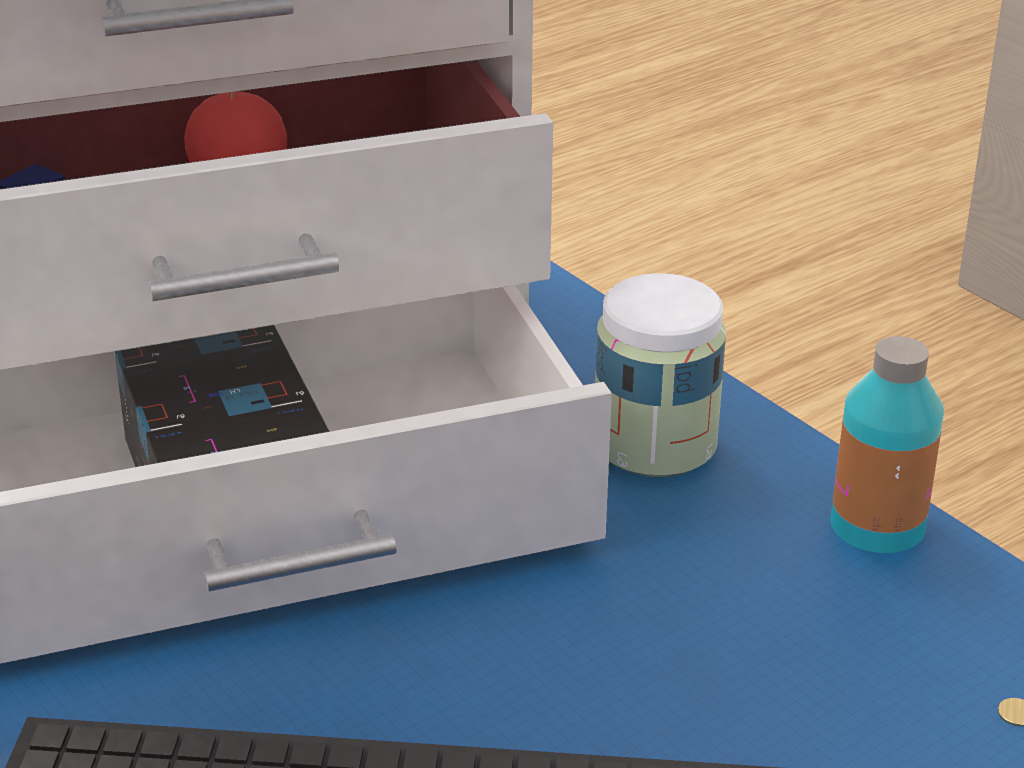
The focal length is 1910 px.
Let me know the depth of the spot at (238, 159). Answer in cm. Somewhere near 103.2 cm.
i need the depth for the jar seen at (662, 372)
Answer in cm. About 114.2 cm.
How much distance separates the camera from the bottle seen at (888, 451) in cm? 109.0 cm from the camera.
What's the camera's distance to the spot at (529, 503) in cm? Maybe 108.2 cm.
